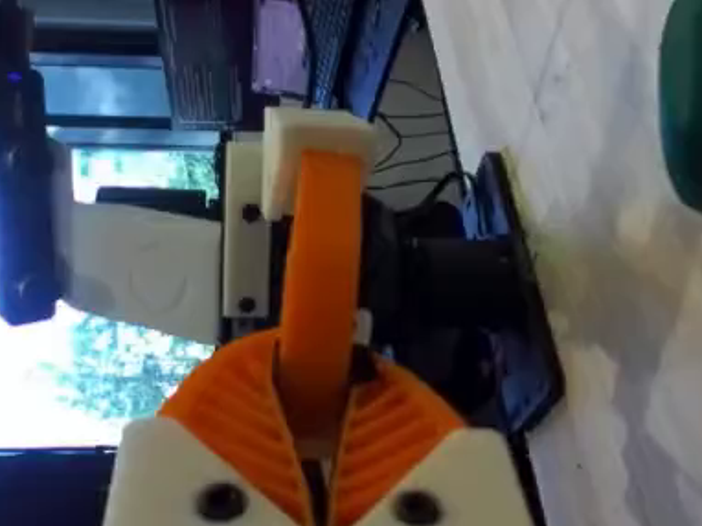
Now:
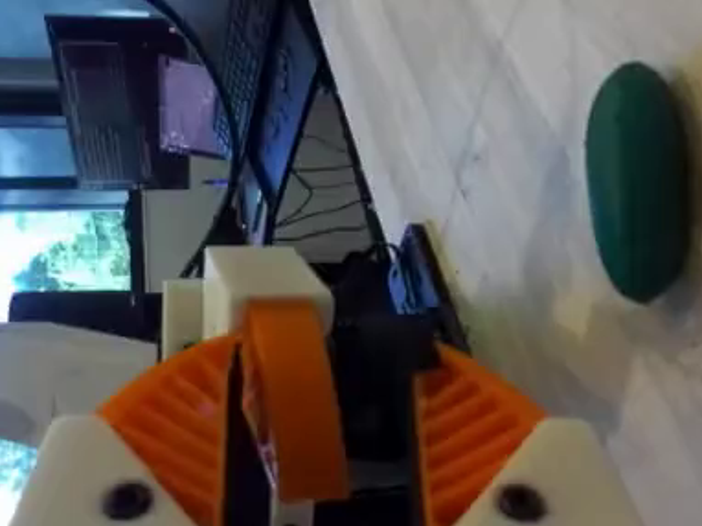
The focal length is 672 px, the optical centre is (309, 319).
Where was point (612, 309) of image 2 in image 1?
[675, 221]
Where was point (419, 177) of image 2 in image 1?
[500, 103]
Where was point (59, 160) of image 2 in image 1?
[156, 101]
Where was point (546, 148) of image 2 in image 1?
[627, 62]
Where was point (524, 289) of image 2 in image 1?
[593, 211]
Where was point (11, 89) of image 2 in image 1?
[113, 28]
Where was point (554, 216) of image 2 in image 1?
[628, 133]
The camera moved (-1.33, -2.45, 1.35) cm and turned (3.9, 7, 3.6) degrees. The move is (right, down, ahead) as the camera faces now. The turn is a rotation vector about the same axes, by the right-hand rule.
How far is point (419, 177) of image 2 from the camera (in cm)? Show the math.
In image 1: (500, 103)
Lens distortion: small
Without the rotation = (500, 103) rotated by (-3.9, -7, -3.6) degrees = (399, 149)
Parallax in y = 149 - 177 = -28 px
Pixels from centre = 149 - 319 = -170 px
Depth = (focal length · move down - pixels from centre · move ahead) / parallax = (672 · (-2.45) - (-170) · 1.35) / (-28) = (-1646.4 - (-229.5)) / (-28) = -1416.9 / (-28) = 50.6 cm
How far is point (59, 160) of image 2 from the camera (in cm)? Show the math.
In image 1: (156, 101)
Lens distortion: small
Without the rotation = (156, 101) rotated by (-3.9, -7, -3.6) degrees = (58, 156)
Parallax in y = 156 - 160 = -4 px, too small to triangulate
Estimated depth ≈ 330.2 cm
